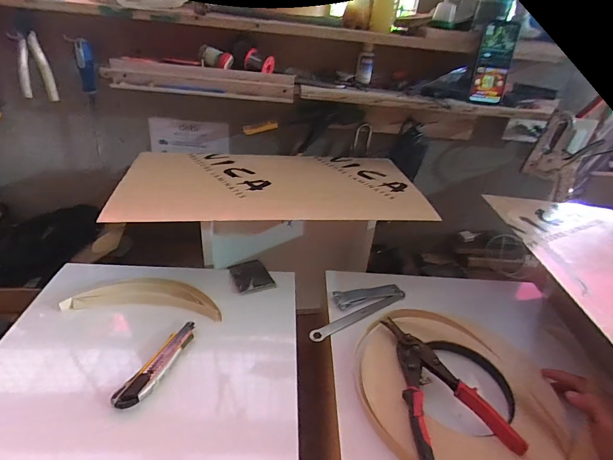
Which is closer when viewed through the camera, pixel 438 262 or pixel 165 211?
pixel 165 211

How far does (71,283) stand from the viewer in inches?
26.32

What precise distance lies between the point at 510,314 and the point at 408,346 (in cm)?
31.4

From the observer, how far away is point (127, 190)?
66.3cm

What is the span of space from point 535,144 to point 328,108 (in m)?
0.538

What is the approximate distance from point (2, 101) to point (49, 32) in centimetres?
27.0

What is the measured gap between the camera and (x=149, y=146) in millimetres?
1019

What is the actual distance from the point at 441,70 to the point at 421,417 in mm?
756

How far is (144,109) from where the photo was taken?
3.181ft

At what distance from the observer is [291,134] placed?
0.983 metres

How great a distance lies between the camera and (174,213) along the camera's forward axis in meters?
0.638

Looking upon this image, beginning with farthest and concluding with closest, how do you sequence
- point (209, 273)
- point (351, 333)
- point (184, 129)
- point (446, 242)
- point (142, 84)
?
1. point (446, 242)
2. point (184, 129)
3. point (142, 84)
4. point (209, 273)
5. point (351, 333)

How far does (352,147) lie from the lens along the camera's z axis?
102.9 centimetres

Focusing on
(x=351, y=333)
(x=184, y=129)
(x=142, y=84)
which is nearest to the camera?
(x=351, y=333)

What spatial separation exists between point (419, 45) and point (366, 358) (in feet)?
2.311

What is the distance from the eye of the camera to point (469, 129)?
1.028 meters

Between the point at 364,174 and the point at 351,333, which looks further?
the point at 364,174

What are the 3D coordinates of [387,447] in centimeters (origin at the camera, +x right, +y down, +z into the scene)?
(10.4, 28.1, 46.2)

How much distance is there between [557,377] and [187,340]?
566mm

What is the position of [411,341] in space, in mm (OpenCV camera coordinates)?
(167, 176, 567)

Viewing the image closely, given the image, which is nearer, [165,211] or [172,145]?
[165,211]

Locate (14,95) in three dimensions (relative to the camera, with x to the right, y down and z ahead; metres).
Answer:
(-0.756, -0.348, 0.928)

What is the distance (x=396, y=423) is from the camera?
0.465 metres
